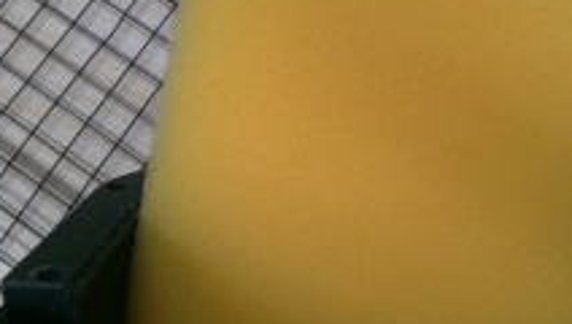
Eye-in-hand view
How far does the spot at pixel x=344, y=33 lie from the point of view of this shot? 7.0 cm
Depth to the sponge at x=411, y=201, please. 6.8 cm
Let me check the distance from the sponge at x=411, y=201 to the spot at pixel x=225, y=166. 2.2 cm
